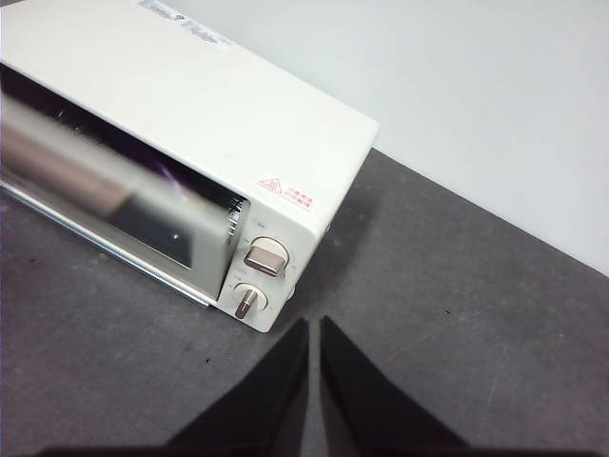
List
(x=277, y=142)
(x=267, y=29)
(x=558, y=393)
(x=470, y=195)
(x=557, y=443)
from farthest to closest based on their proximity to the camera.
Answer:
1. (x=470, y=195)
2. (x=267, y=29)
3. (x=558, y=393)
4. (x=557, y=443)
5. (x=277, y=142)

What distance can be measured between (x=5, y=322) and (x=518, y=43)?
29.00 inches

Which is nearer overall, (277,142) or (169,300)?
(277,142)

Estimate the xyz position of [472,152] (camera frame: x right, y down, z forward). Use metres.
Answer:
(0.286, -0.133, 0.769)

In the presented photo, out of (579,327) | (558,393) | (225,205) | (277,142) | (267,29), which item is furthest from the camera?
(267,29)

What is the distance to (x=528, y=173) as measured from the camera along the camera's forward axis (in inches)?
29.80

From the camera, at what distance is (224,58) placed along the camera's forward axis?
462mm

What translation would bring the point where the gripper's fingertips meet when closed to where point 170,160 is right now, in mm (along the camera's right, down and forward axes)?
(-118, -85, 233)

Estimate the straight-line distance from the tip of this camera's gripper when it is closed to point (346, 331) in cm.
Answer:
43.2

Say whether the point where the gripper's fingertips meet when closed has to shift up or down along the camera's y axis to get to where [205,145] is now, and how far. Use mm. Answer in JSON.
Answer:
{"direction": "up", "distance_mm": 99}

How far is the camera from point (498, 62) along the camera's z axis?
66.3cm

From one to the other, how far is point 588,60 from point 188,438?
2.444 feet

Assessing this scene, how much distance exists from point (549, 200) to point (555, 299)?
0.18 meters

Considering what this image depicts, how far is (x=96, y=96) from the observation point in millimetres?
355

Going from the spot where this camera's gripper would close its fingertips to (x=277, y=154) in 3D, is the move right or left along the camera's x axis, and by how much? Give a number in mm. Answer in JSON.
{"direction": "left", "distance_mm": 32}

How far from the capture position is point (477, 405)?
535 millimetres

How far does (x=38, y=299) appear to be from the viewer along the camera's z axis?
0.44m

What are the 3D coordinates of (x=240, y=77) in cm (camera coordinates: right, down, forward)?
(-7.5, -15.6, 44.9)

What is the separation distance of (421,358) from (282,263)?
28.0cm

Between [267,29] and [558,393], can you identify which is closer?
[558,393]

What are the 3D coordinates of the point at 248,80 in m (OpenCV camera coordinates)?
(-0.066, -0.154, 0.451)

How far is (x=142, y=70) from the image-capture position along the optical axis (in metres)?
0.40

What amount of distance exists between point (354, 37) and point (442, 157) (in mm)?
264

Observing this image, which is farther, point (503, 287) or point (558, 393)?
point (503, 287)

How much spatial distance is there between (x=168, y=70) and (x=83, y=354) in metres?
0.29

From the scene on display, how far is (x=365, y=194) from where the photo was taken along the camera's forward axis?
2.389 feet

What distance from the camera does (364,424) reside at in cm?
6.9
